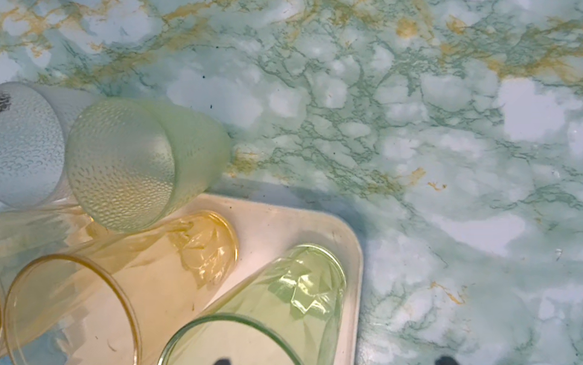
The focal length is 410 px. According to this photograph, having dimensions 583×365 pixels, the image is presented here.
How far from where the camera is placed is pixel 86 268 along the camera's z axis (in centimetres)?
21.7

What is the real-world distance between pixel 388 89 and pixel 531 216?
0.436 feet

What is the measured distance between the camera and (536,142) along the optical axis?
0.273 metres

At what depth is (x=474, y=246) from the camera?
296mm

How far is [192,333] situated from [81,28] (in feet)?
0.914

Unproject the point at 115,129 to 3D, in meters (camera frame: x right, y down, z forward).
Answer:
(-0.104, -0.031, 0.251)

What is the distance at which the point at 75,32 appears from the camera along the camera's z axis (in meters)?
0.359

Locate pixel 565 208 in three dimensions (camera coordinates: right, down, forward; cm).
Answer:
(19.4, 1.7, 27.5)

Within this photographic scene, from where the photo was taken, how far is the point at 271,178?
331mm

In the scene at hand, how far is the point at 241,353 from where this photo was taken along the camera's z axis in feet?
0.687

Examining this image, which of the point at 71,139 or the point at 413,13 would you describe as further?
the point at 413,13

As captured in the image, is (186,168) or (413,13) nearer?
(186,168)

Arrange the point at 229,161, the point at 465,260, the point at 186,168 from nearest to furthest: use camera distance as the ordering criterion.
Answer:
the point at 186,168, the point at 465,260, the point at 229,161

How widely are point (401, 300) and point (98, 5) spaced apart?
1.113ft

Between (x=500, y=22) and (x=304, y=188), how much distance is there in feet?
0.598

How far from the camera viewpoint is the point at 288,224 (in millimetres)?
332

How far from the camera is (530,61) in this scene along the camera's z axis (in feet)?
0.875

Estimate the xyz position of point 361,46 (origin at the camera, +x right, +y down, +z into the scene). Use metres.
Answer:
(0.054, -0.096, 0.296)

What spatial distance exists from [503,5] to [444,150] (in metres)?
0.102

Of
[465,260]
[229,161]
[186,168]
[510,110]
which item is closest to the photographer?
[186,168]

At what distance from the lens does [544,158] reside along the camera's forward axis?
274mm

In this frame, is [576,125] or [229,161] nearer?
[576,125]

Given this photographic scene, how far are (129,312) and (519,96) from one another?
0.274 metres
